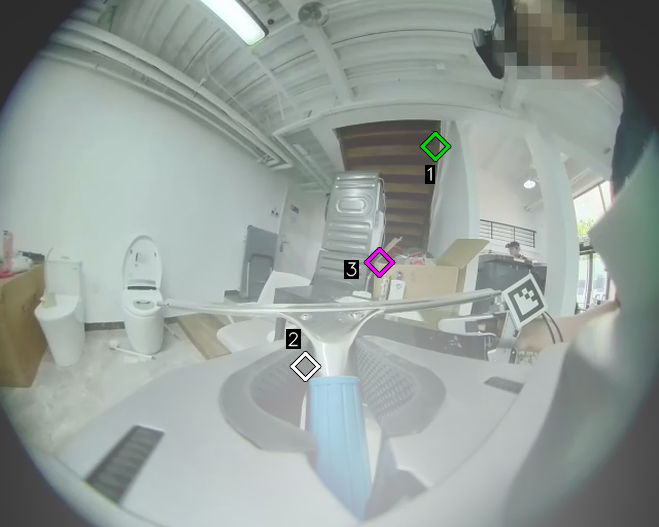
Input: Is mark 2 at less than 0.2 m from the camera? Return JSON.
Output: {"estimate": true}
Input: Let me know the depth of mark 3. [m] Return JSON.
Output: {"estimate_m": 1.09}
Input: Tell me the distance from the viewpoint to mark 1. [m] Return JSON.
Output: {"estimate_m": 1.54}
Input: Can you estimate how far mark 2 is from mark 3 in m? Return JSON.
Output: {"estimate_m": 1.07}
